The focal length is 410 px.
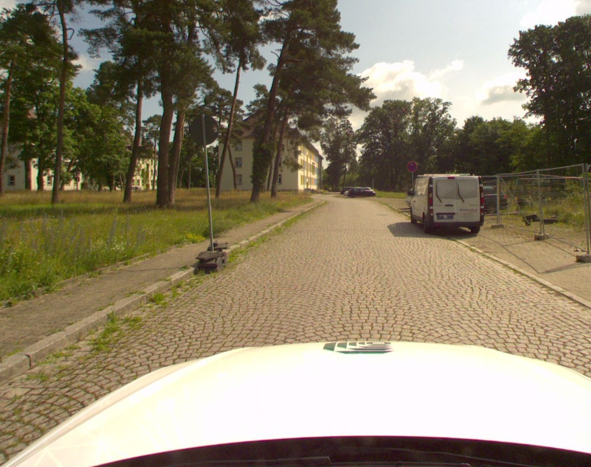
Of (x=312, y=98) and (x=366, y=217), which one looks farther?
(x=312, y=98)

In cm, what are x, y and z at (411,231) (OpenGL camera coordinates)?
(389, 8, -1337)

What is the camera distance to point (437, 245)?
10215mm

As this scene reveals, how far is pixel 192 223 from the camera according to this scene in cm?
1549

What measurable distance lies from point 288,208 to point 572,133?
49804 mm

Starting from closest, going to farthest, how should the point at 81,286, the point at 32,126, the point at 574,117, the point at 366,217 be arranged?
1. the point at 81,286
2. the point at 366,217
3. the point at 32,126
4. the point at 574,117

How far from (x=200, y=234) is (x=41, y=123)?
48.9 m

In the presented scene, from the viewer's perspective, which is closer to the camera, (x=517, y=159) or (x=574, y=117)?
(x=574, y=117)

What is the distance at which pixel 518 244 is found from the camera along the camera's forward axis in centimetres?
966

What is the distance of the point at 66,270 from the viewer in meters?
7.10

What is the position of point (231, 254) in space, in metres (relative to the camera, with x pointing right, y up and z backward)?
(-1.37, -0.42, -9.79)

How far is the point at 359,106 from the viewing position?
27.0m

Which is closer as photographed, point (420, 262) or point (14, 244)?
point (14, 244)

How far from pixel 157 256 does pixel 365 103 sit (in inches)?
849

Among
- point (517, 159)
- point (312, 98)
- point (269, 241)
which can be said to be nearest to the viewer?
point (269, 241)

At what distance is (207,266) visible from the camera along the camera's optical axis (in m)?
8.00

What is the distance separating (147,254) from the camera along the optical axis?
9.24 metres

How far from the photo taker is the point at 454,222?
42.0 ft

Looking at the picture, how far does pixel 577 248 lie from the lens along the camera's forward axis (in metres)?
9.01

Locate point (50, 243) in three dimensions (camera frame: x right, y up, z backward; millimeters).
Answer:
(-3733, -114, -7120)

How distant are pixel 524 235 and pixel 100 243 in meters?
10.9

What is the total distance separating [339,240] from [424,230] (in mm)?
4244

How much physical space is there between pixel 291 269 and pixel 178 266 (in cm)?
219
